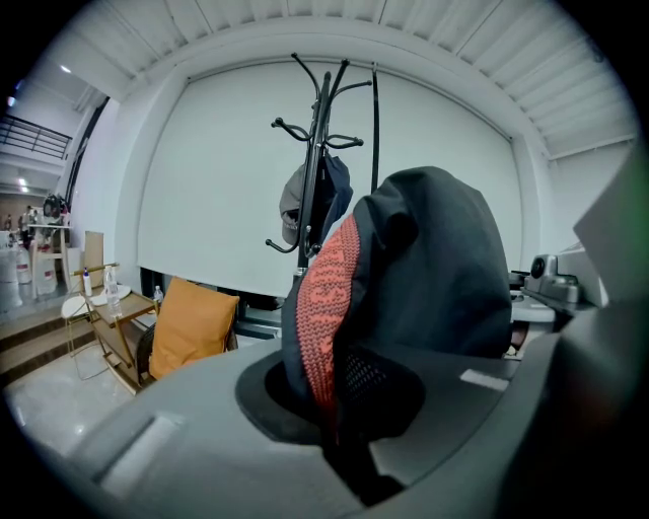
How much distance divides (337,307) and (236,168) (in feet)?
3.293

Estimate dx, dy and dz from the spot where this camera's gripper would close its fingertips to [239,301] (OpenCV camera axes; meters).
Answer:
(-0.629, 0.268, 0.905)

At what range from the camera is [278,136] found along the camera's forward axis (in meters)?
0.746

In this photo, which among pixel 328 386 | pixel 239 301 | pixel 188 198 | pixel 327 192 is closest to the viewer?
pixel 328 386

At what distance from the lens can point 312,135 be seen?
38.3cm

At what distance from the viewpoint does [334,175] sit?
37.4cm

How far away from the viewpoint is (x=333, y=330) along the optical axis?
75 mm

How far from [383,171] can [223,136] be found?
103.6 centimetres

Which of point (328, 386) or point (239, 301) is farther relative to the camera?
point (239, 301)

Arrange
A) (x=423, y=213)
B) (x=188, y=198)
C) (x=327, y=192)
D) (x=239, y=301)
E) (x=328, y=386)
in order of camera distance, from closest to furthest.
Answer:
(x=328, y=386) → (x=423, y=213) → (x=327, y=192) → (x=188, y=198) → (x=239, y=301)

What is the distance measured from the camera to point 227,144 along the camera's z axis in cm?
73.1

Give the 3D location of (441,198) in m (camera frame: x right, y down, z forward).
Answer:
(0.089, -0.045, 0.095)

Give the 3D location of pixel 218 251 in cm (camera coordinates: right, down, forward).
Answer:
(-60.2, -3.3, 76.7)

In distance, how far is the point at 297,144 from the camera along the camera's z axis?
75.5 centimetres

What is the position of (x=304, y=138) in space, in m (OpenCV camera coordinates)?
(-0.057, -0.341, 0.369)

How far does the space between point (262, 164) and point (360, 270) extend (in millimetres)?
928

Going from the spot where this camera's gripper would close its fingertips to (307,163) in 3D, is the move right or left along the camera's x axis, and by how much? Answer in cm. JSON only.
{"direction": "left", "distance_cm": 5.7}

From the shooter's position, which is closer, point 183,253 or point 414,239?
point 414,239

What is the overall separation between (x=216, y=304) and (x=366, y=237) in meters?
0.703

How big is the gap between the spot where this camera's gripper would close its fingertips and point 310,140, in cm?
49.4

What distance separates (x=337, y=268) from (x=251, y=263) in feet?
2.633

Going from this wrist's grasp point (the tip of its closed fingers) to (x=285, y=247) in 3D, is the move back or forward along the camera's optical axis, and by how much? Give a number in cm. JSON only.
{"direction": "forward", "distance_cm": 67.9}

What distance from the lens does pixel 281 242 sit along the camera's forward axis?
78.6 cm

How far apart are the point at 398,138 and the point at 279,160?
2.469ft

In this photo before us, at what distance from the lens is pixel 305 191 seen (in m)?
0.404

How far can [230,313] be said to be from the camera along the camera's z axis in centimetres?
57.0

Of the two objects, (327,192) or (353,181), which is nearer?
(327,192)
